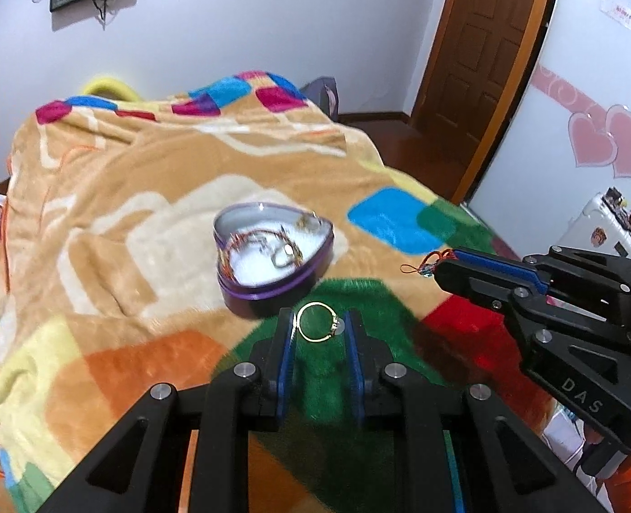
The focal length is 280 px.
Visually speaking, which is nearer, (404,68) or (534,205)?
(534,205)

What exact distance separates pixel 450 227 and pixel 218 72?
1361mm

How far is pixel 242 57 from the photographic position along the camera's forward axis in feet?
3.647

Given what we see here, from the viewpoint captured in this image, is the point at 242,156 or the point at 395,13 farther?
the point at 395,13

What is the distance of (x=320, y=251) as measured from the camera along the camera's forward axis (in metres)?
0.211

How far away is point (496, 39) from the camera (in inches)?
40.91

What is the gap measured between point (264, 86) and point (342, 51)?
1112 mm

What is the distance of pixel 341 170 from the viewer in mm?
345

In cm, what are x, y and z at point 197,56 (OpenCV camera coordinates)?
(-57.1, -94.2, 98.6)

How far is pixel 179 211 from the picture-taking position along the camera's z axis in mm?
260

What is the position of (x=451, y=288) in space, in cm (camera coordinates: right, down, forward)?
(7.1, 1.7, 13.3)

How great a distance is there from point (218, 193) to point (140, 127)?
0.337 m

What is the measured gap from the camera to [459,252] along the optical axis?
0.137m

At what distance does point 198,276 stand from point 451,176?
1773 millimetres

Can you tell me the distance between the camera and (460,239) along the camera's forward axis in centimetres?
28.7

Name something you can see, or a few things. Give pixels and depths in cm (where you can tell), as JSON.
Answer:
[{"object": "gold ring", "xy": [317, 322]}, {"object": "brown wooden door", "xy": [479, 59], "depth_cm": 122.5}]

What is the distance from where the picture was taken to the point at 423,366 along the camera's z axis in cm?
18.2

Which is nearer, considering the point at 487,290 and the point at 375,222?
the point at 487,290
